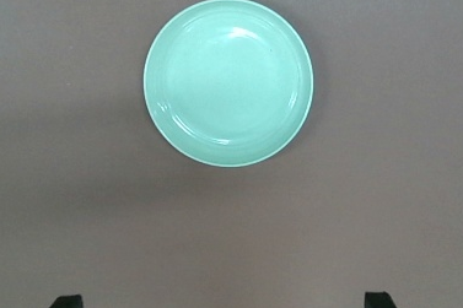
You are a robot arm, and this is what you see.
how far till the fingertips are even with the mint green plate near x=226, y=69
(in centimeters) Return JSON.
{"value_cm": 42.1}
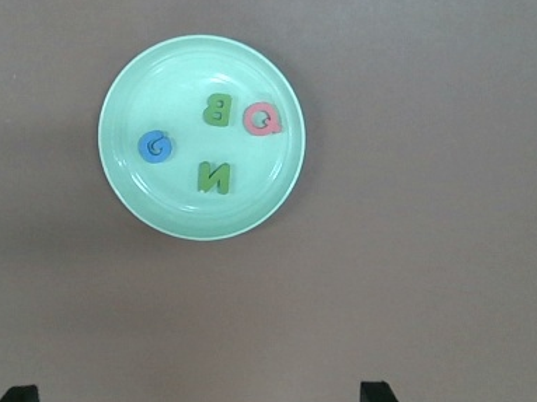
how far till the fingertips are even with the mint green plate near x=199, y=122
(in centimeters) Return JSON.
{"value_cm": 38.7}
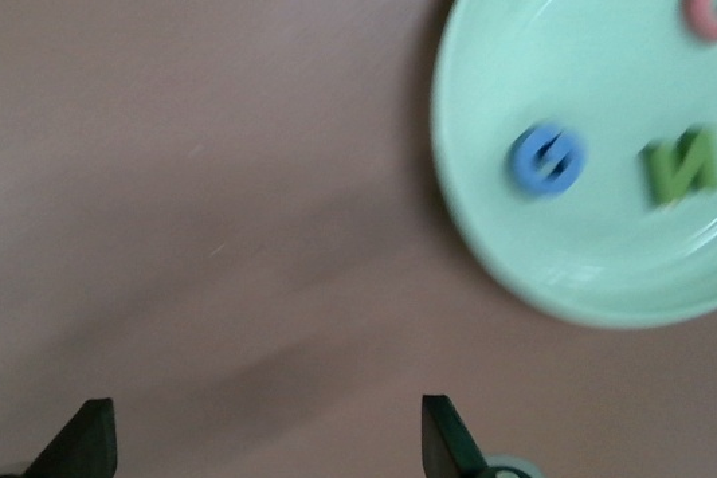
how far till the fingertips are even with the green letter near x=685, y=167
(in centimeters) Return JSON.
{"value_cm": 7.9}
